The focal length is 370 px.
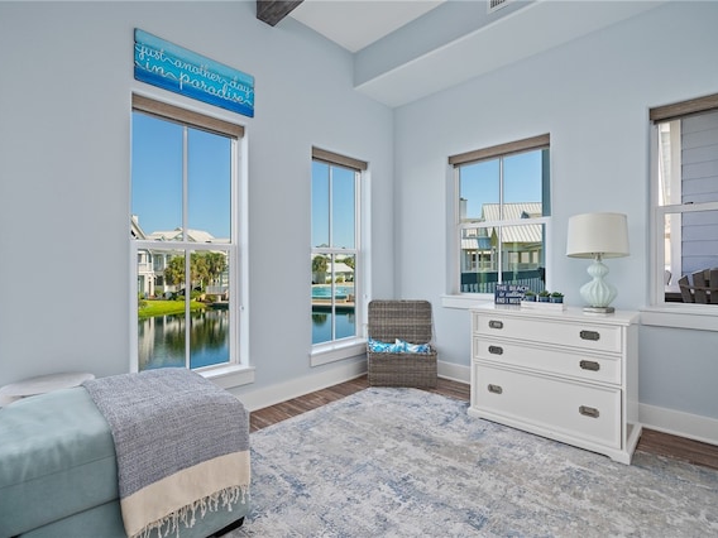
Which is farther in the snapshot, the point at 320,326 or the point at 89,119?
the point at 320,326

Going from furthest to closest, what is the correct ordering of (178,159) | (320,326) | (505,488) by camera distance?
(320,326) → (178,159) → (505,488)

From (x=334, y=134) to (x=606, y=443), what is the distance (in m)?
3.28

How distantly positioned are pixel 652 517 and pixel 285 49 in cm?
396

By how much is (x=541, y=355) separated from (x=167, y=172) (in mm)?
2943

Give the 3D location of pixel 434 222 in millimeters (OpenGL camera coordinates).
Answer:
(801, 491, -3958)

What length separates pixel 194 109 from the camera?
2.72 m

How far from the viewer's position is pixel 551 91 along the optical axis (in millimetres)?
3128

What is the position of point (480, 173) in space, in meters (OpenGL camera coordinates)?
(1.24, 0.97, -3.76)

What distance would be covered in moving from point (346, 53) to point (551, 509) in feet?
13.3

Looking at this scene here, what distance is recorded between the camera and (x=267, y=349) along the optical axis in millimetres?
3166

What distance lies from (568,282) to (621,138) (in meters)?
1.15

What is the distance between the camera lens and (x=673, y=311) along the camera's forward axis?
8.45 ft

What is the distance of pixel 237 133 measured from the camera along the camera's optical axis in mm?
2985

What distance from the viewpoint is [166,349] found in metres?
2.76

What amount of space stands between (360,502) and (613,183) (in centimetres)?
281

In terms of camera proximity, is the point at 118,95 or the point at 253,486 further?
the point at 118,95

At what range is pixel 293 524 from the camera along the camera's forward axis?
1707mm

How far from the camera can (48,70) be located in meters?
2.15

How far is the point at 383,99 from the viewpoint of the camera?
13.4 ft

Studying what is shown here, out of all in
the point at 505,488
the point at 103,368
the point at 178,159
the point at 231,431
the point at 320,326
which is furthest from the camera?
the point at 320,326

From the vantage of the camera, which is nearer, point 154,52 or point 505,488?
point 505,488

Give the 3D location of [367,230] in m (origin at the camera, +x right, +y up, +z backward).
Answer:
(0.09, 0.42, -4.10)
